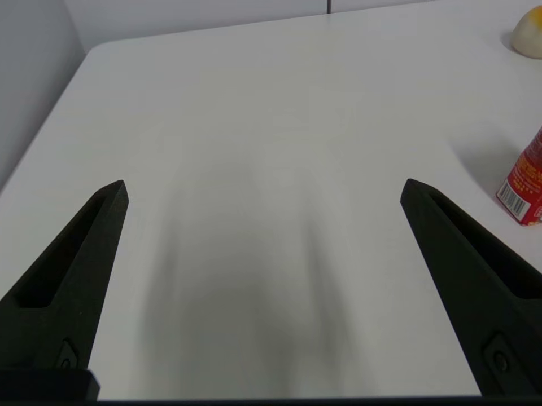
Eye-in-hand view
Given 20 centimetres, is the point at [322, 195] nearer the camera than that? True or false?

False.

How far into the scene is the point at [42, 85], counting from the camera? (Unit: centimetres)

43.3

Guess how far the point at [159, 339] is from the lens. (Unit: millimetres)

226

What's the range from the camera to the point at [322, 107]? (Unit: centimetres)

38.7

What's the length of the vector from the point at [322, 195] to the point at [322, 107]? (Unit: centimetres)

12.6

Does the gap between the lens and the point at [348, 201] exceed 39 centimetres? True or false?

False.

